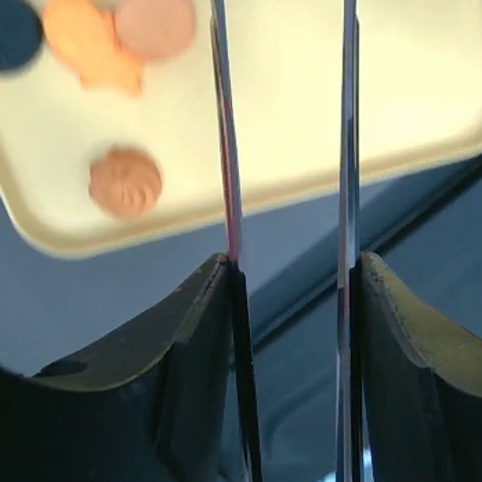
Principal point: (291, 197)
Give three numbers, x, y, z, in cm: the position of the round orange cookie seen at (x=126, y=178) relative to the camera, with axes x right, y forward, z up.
-9.5, 31.1, 1.0

